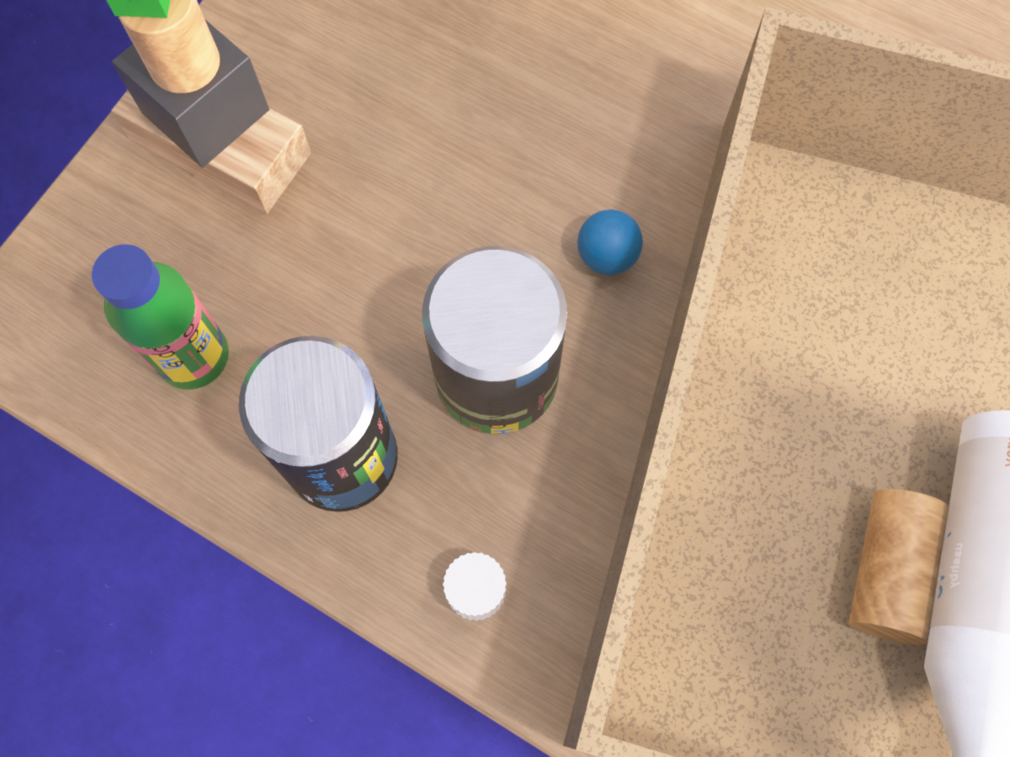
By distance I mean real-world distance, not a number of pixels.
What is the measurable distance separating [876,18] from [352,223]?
0.38 meters

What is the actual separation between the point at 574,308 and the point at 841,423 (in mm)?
173

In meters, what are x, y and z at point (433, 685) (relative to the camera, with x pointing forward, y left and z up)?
(1.339, 0.088, -0.381)

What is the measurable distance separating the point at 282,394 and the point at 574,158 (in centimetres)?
27.7

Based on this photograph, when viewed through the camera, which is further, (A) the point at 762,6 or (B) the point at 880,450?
(A) the point at 762,6

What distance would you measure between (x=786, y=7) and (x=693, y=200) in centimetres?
16.2

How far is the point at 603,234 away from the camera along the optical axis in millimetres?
636

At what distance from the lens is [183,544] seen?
139.4cm

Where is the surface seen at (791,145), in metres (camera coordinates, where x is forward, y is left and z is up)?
(0.688, -0.183, 0.149)

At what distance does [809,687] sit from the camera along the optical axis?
0.59m

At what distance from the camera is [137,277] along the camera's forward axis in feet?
1.76

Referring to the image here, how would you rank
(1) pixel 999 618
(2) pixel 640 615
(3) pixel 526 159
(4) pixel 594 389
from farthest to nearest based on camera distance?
(3) pixel 526 159 > (4) pixel 594 389 > (2) pixel 640 615 > (1) pixel 999 618

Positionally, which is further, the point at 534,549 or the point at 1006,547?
the point at 534,549

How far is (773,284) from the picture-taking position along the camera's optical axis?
664 millimetres

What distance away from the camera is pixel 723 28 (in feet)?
2.38

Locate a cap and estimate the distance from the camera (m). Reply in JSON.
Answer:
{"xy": [475, 586], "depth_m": 0.584}

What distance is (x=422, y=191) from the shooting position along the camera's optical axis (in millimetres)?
688

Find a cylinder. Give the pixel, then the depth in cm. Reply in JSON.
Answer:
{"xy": [900, 566], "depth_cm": 57.2}

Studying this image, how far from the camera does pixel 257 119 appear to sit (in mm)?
662
